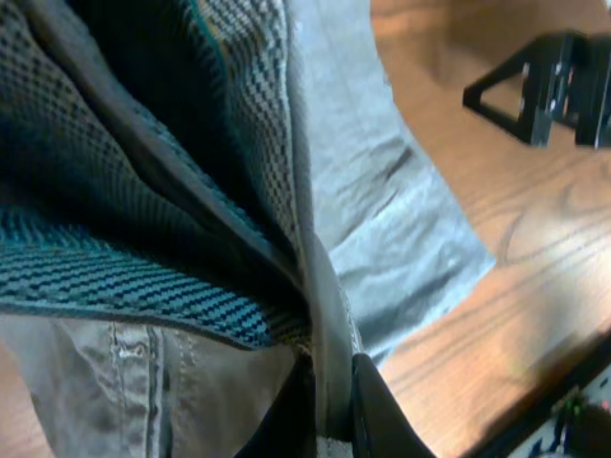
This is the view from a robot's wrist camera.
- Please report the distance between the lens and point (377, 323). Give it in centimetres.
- Approx. 30.5 centimetres
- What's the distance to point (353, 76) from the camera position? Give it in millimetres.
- Approx. 286 millimetres
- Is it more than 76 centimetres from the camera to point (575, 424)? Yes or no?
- No
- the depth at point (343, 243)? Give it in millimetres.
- Approx. 296 millimetres
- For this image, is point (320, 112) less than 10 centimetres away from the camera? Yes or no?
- No
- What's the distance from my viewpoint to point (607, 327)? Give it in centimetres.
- Approx. 46.8 centimetres
